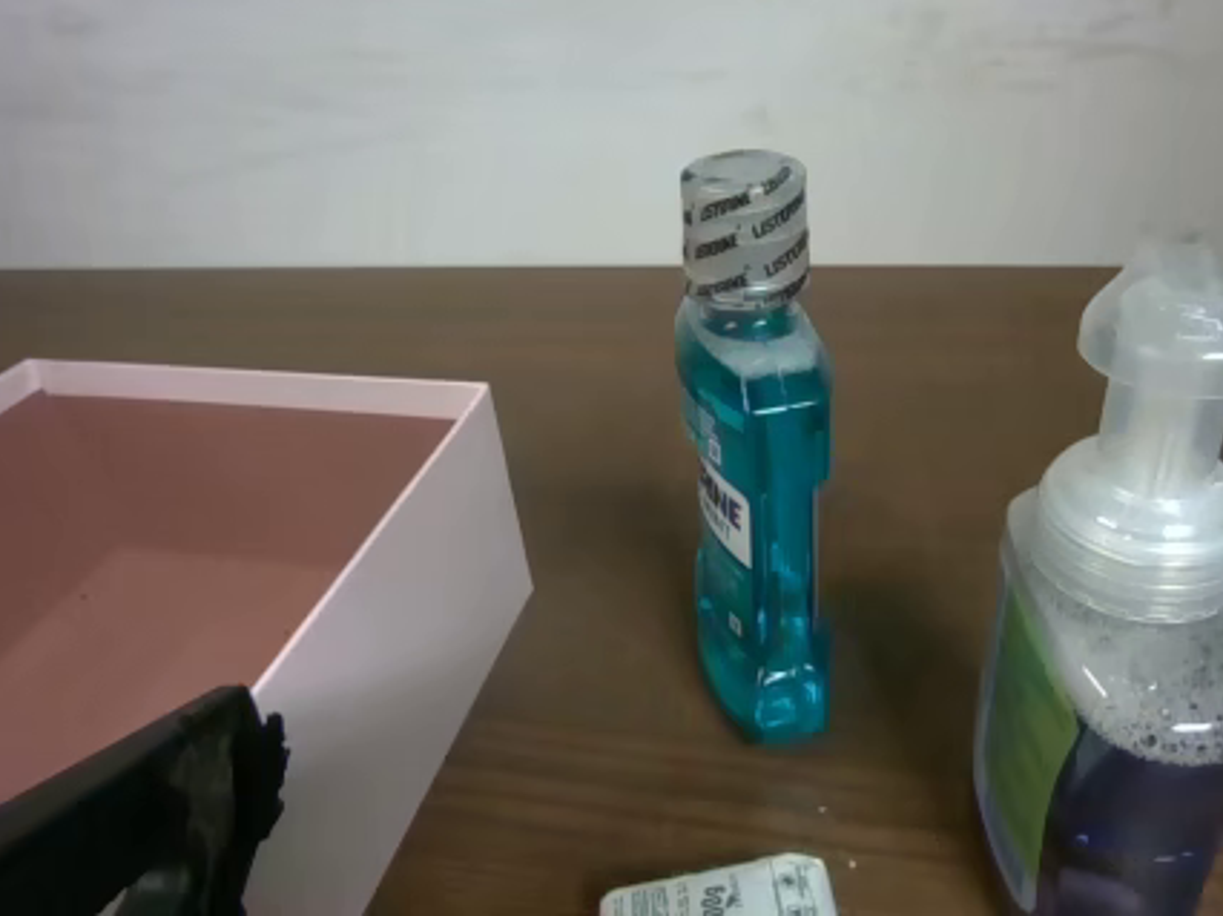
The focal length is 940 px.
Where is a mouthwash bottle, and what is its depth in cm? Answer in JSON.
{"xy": [750, 346], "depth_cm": 23.1}
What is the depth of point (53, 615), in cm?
36.2
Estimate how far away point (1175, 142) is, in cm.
55.4
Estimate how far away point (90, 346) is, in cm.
59.1
